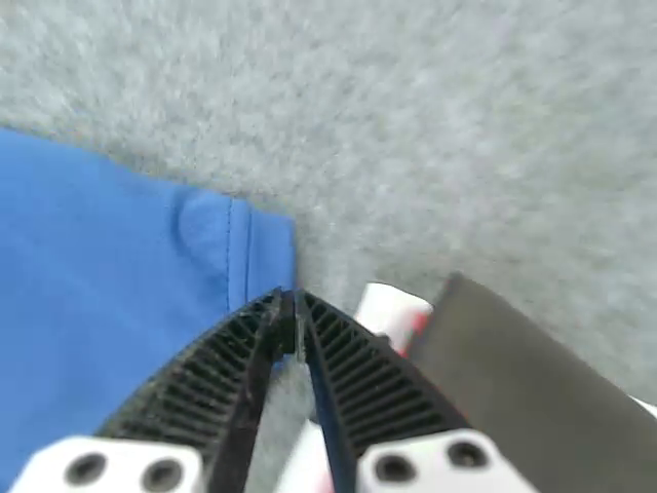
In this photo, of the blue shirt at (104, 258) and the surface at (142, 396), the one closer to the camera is the surface at (142, 396).
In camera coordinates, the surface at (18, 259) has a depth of 6.6 inches.
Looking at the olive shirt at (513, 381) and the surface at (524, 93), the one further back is the surface at (524, 93).
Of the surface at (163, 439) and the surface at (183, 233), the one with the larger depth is the surface at (183, 233).
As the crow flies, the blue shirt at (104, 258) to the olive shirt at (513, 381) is 6.0 inches.
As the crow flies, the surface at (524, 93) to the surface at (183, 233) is 6.0 inches.
